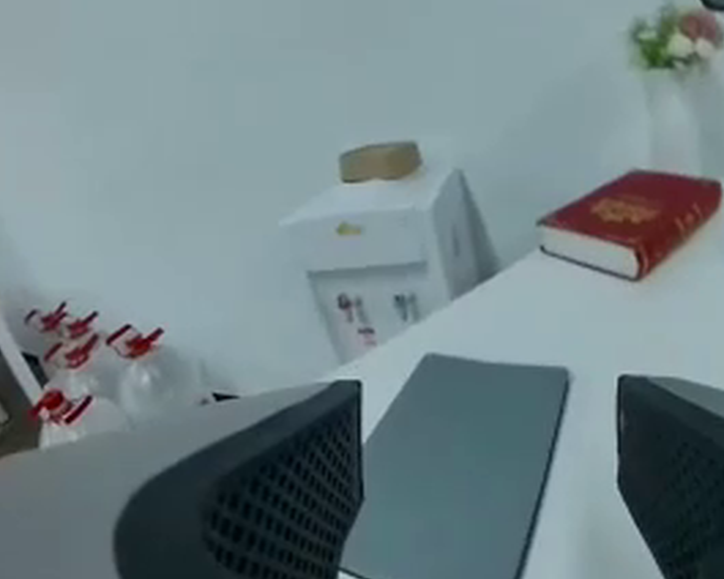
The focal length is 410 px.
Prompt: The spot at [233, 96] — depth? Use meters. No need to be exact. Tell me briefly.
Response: The spot at [233, 96] appears at a camera distance of 1.09 meters.

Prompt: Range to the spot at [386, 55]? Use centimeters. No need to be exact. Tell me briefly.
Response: From where the picture was taken, the spot at [386, 55] is about 86 centimeters away.

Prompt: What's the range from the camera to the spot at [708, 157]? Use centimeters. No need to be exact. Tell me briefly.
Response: The distance between the lens and the spot at [708, 157] is 68 centimeters.

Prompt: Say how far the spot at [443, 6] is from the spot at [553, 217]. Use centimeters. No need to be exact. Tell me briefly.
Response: The distance separating the spot at [443, 6] and the spot at [553, 217] is roughly 55 centimeters.

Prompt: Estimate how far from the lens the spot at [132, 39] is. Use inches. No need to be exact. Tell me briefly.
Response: The spot at [132, 39] has a depth from the camera of 45 inches.

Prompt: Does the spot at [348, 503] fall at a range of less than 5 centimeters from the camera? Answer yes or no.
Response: No

